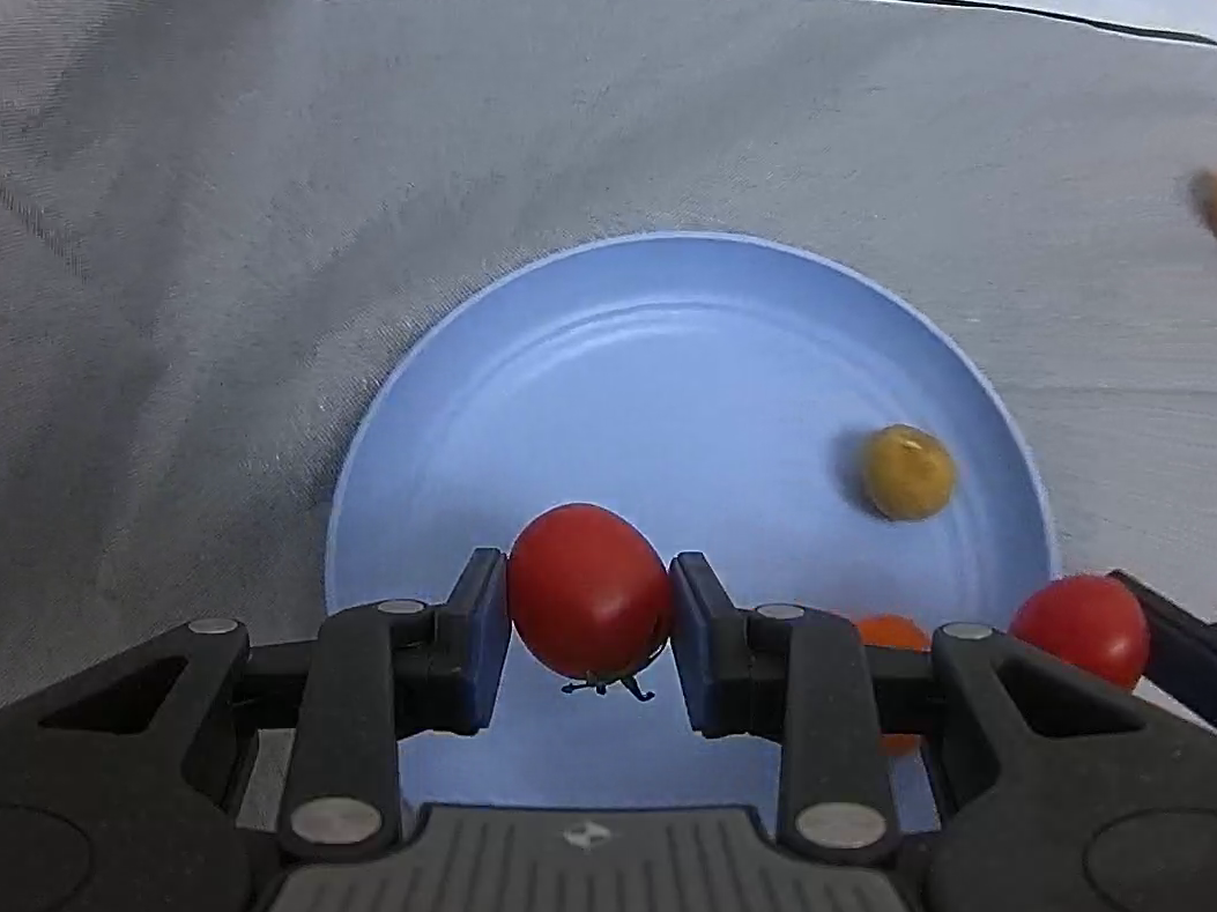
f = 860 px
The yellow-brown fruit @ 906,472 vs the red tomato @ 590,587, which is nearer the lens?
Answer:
The red tomato
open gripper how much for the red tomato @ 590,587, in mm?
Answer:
About 31 mm
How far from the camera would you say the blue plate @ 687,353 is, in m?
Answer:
About 0.255 m
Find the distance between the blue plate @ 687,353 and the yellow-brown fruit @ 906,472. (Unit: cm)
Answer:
About 7.4 cm
